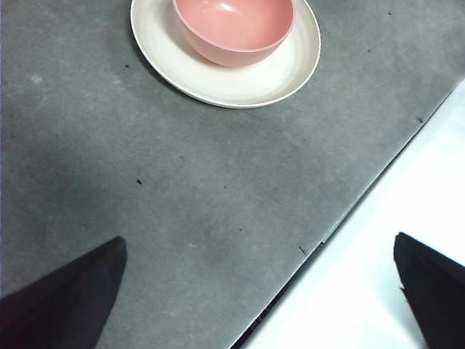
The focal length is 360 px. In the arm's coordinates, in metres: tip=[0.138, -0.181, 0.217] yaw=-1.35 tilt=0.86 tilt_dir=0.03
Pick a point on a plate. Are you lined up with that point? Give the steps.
Plate: at (260, 85)
Spot straight below the gripper: (212, 305)
Error right in the picture: about 0.036 m
Error up in the picture: about 0.218 m
Picture right, in the arm's axes = (cos(yaw), sin(yaw)) = (cos(-1.35), sin(-1.35)) = (0.219, -0.976)
Picture up, in the arm's axes = (-sin(yaw), cos(yaw)) = (0.976, 0.219)
Move = error right * picture right + error up * picture up = 0.036 * (0.219, -0.976) + 0.218 * (0.976, 0.219) = (0.221, 0.013) m
Target = tip + move = (0.138, -0.181) + (0.221, 0.013) = (0.359, -0.168) m
Length of the move = sqrt(0.221^2 + 0.013^2) = 0.221 m
Lined up (within 0.02 m)? 0.221 >= 0.02, so no
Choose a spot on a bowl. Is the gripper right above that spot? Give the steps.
Bowl: at (235, 9)
Spot straight below the gripper: (212, 305)
Error right in the picture: about 0.005 m
Error up in the picture: about 0.313 m
Picture right, in the arm's axes = (cos(yaw), sin(yaw)) = (cos(-1.35), sin(-1.35)) = (0.219, -0.976)
Picture up, in the arm's axes = (-sin(yaw), cos(yaw)) = (0.976, 0.219)
Move = error right * picture right + error up * picture up = 0.005 * (0.219, -0.976) + 0.313 * (0.976, 0.219) = (0.307, 0.064) m
Target = tip + move = (0.138, -0.181) + (0.307, 0.064) = (0.445, -0.117) m
Length of the move = sqrt(0.307^2 + 0.064^2) = 0.314 m
Lined up (within 0.02 m)? 0.314 >= 0.02, so no
